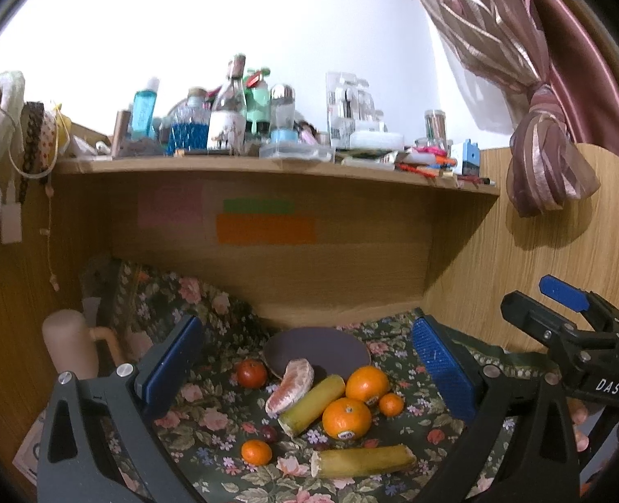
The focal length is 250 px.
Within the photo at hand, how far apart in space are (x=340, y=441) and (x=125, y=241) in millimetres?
537

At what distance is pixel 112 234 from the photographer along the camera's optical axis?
420 mm

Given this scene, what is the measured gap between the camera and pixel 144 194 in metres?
0.424

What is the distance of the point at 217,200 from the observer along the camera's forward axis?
468mm

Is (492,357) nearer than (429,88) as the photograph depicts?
Yes

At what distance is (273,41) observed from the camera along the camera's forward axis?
1.385 feet

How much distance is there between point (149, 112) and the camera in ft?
1.008

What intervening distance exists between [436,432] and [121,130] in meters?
0.586

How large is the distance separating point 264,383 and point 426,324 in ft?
1.094

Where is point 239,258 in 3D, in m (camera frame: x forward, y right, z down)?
(0.503, -0.143, 0.014)

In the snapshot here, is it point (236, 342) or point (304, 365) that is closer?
point (304, 365)

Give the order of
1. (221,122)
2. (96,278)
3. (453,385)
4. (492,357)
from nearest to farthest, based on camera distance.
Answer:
1. (453,385)
2. (221,122)
3. (96,278)
4. (492,357)

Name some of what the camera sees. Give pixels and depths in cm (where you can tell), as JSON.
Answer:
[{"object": "dark purple plate", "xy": [318, 347], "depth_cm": 47.0}, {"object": "wooden mallet", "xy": [69, 345]}, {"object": "wooden desk back panel", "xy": [308, 259], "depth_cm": 53.8}, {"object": "red tomato-like fruit", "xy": [252, 374], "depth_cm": 33.8}]

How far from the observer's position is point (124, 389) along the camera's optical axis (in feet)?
0.167

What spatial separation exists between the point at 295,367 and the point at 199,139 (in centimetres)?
35.7

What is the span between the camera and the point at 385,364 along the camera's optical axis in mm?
425

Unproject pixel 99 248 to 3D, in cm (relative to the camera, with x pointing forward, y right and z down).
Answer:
(37.6, -42.5, -0.4)

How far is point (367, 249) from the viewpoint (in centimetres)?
56.6
